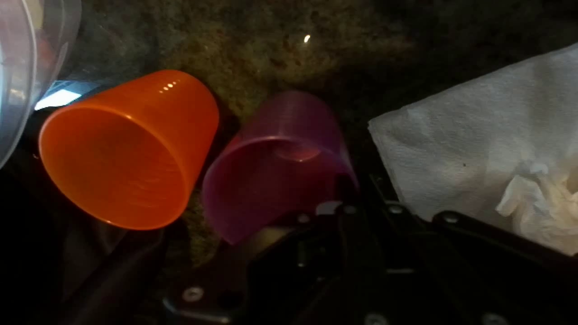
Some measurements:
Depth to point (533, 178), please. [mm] 214 mm
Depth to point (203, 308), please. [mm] 81 mm
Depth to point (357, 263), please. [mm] 89 mm
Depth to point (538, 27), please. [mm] 182 mm
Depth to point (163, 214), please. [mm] 186 mm
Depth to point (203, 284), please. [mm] 87 mm
